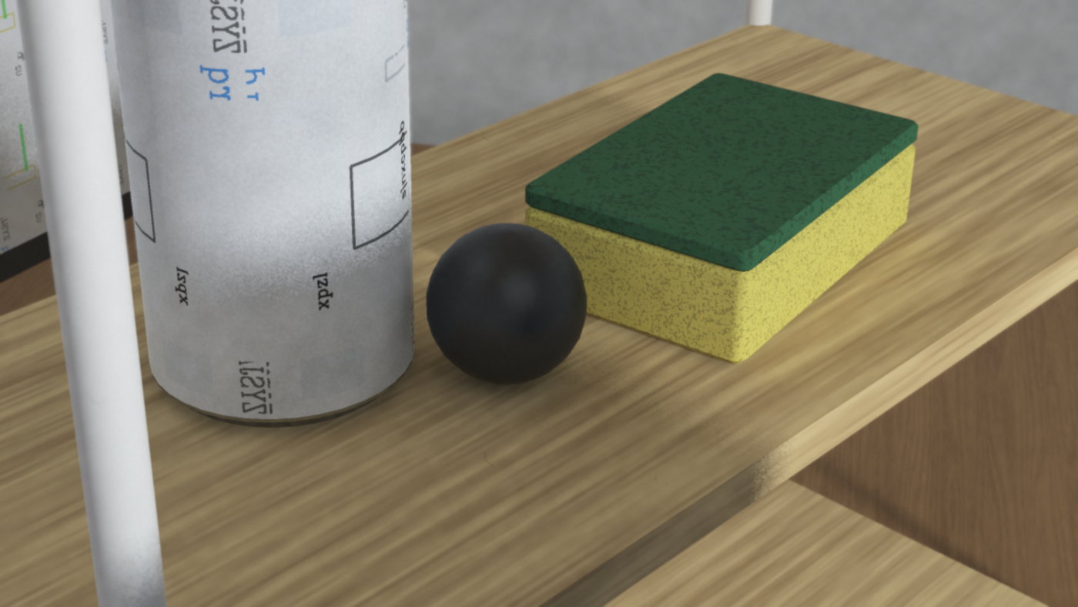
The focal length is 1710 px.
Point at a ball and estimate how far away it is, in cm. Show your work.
Location: (506, 303)
Edge pixels: (449, 247), (563, 360)
Size in the image = sqrt((563 - 449)^2 + (360 - 247)^2) = 161 px
Physical size: about 3.9 cm
Depth = focal length * physical size / size in the image = 1710 * 3.9 / 161 = 41.4 cm
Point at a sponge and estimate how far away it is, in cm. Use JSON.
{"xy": [726, 210], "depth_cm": 44.1}
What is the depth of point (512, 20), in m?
2.618
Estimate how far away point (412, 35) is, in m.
2.622
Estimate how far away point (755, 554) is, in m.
0.697
